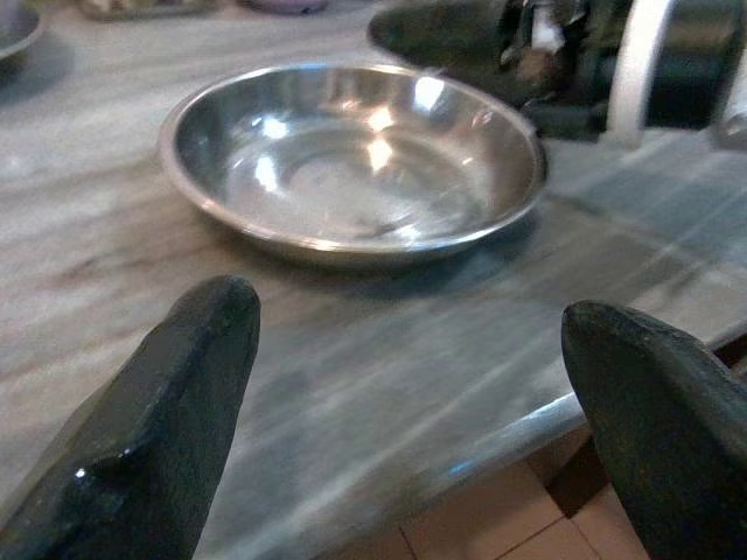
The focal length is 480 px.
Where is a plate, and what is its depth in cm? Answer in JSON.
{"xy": [350, 165], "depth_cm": 21.3}
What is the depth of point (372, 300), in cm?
15.8
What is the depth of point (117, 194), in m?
0.186
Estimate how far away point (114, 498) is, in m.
0.053
